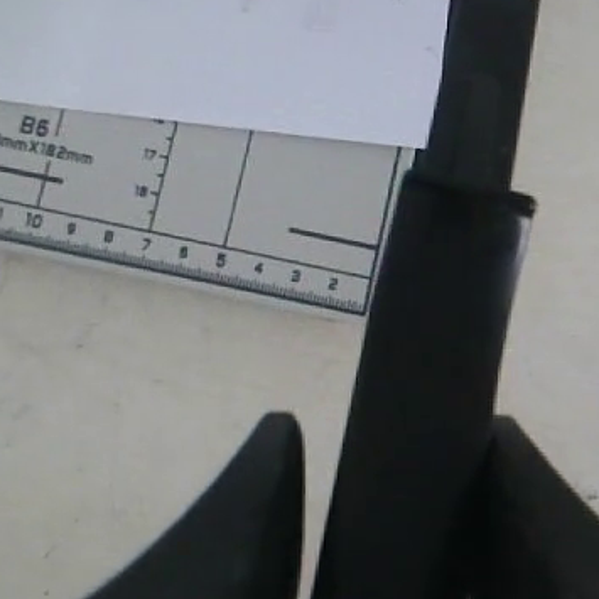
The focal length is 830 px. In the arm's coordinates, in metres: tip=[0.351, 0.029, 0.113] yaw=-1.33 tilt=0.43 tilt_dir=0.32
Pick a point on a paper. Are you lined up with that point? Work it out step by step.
Paper: pixel (260, 5)
Going straight down, the gripper lands at: (385, 475)
Gap right in the image ≈ -0.037 m
Gap up in the image ≈ 0.107 m
Image right, in the arm's axes = (cos(yaw), sin(yaw)) = (cos(-1.33), sin(-1.33)) = (0.238, -0.971)
Image up, in the arm's axes = (-sin(yaw), cos(yaw)) = (0.971, 0.238)
Move = gap right * image right + gap up * image up = -0.037 * (0.238, -0.971) + 0.107 * (0.971, 0.238) = (0.095, 0.061) m
Goal = tip + move = (0.351, 0.029) + (0.095, 0.061) = (0.446, 0.090) m
Distance to move = sqrt(0.095^2 + 0.061^2) = 0.113 m
Lined up (within 0.02 m)? 0.113 >= 0.02, so no
